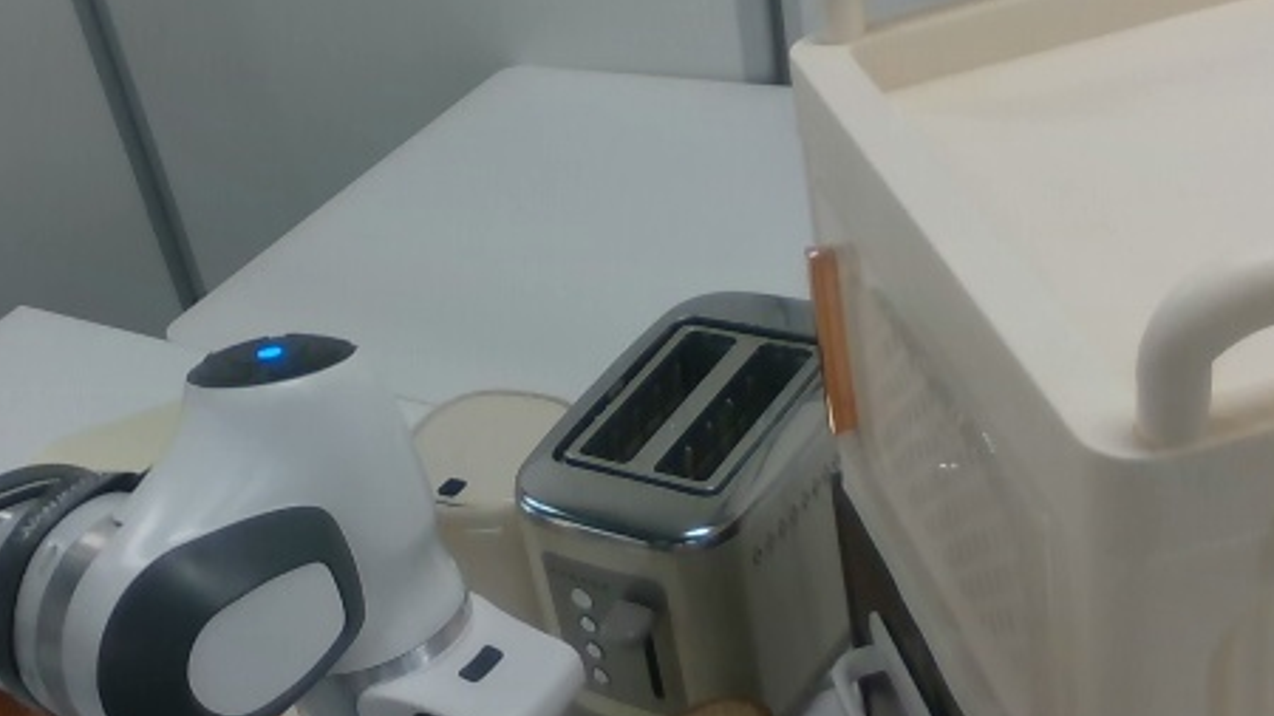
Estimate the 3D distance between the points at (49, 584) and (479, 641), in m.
0.181
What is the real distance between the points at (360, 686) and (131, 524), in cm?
12.4
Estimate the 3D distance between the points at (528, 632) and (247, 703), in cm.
13.9
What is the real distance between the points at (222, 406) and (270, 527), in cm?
5.1
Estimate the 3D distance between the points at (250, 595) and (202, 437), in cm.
6.7
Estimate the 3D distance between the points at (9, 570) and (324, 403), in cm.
14.0
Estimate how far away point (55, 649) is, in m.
0.640
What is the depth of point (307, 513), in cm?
66.0
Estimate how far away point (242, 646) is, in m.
0.631
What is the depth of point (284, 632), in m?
0.642
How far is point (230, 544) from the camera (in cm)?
63.8
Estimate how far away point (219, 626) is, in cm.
62.3
